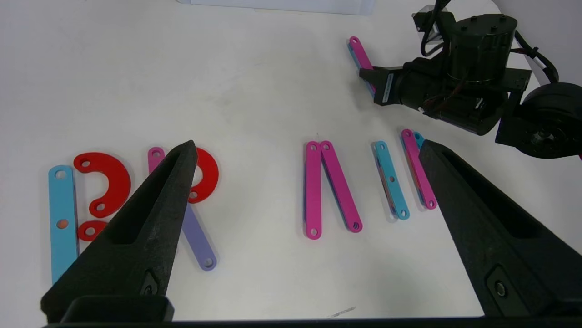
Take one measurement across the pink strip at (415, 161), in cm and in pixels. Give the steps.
Physical size ≈ 12.8 cm
Endpoints: (404, 129), (431, 208)
Size in the image = sqrt((431 - 404)^2 + (208 - 129)^2) = 83 px
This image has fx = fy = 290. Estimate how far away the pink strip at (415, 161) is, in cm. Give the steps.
Distance = focal length * physical size / size in the image = 290 * 12.8 / 83 = 44.7 cm
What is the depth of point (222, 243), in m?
0.330
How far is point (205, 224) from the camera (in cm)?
33.1
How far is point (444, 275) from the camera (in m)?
0.406
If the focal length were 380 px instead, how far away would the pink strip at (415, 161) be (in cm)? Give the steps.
Distance = focal length * physical size / size in the image = 380 * 12.8 / 83 = 58.6 cm
